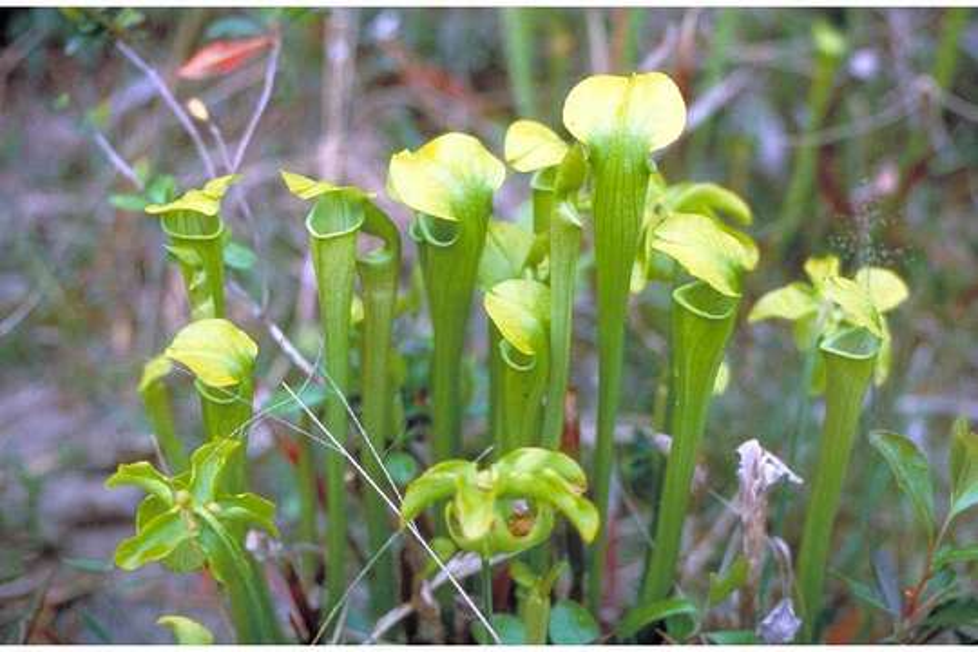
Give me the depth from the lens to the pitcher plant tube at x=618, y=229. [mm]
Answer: 928 mm
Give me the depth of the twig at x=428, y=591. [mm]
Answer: 1012 mm
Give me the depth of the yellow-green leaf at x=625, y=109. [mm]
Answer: 900 mm
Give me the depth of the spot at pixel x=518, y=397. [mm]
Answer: 953 mm
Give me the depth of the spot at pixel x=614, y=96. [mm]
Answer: 903 mm
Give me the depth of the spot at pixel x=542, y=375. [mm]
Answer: 940 mm
